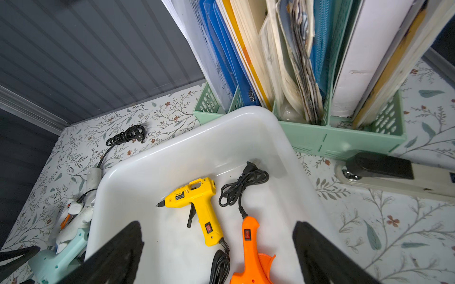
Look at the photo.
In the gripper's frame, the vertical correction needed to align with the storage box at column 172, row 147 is 0.04m down.
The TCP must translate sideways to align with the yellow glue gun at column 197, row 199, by 0.05m left.
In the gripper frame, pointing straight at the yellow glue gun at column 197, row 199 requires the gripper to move down.
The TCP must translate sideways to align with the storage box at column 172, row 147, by 0.08m left.
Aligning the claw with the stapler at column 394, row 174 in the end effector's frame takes 0.23m right and 0.05m down.
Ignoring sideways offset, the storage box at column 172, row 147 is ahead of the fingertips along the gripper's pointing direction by 0.17m.
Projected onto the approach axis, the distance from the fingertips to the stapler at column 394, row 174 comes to 0.11m.
